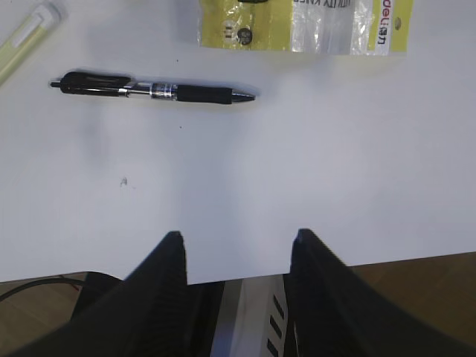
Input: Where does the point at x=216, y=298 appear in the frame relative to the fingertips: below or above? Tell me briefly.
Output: In the frame, the point at x=216, y=298 is below the fingertips.
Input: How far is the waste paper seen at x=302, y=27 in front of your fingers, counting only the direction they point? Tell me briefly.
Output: 0.144 metres forward.
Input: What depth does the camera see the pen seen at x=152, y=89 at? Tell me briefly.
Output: The pen seen at x=152, y=89 sits about 0.255 metres away.
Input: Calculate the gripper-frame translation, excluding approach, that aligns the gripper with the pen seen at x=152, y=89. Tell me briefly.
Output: Roughly 0.055 metres left and 0.015 metres up.
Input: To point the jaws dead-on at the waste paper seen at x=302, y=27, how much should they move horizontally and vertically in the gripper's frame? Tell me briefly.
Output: Go 0.045 metres right and 0.057 metres up.
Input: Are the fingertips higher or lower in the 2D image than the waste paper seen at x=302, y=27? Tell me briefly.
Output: The fingertips are lower in the 2D image.
